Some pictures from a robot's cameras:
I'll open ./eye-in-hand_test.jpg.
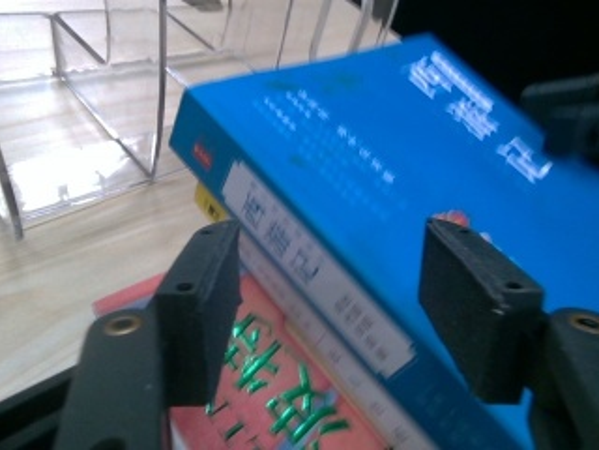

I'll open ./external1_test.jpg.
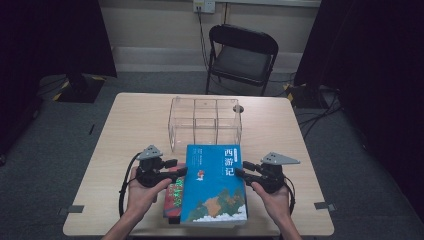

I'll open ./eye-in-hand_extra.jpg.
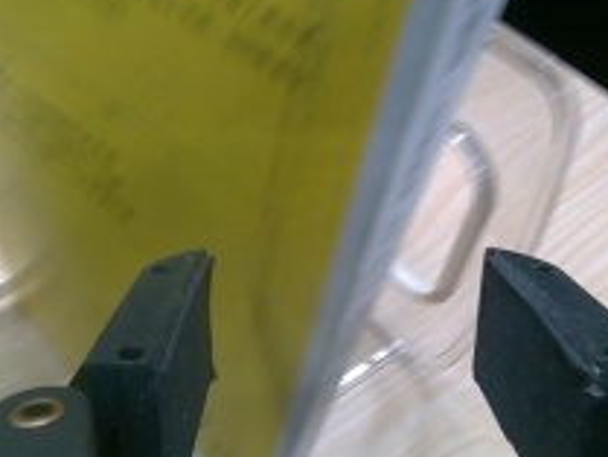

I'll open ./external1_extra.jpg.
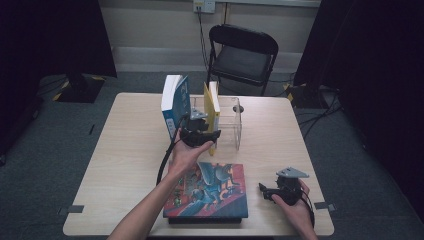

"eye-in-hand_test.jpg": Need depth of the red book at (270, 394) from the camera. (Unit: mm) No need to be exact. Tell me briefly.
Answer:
Around 137 mm.
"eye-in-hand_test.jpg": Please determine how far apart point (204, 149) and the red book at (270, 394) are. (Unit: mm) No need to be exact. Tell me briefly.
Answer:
Roughly 90 mm in a straight line.
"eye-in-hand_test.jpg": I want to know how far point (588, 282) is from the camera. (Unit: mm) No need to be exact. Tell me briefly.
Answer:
Close to 156 mm.
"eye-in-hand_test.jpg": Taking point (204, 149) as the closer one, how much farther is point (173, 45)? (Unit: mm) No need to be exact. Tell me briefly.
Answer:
Around 207 mm deeper.
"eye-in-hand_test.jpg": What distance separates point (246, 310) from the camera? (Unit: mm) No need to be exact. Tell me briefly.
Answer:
Depth: 155 mm.
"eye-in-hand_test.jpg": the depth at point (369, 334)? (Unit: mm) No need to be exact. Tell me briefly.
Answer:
125 mm from the camera.
